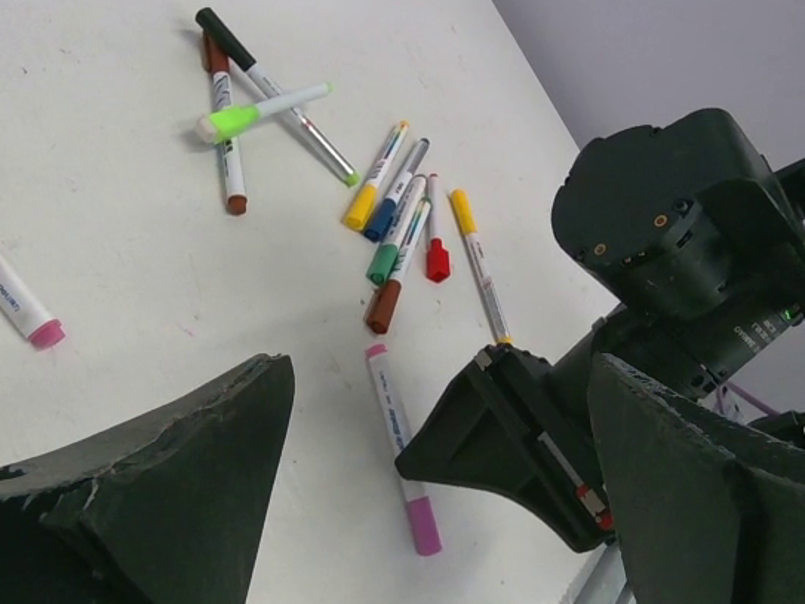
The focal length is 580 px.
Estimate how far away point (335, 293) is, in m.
0.357
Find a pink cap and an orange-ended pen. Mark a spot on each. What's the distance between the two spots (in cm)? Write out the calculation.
Pink cap: pixel (424, 527), depth ≈ 31.8 cm
Orange-ended pen: pixel (214, 57), depth ≈ 36.0 cm
Difference across the image ≈ 30.6 cm
Depth difference = 36.0 − 31.8 = 4.2 cm
Straight-line distance = √(difference across the image² + depth difference²) = √(30.6² + 4.2²) = 30.9 cm
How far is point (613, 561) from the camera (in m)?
0.429
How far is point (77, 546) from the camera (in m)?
0.064
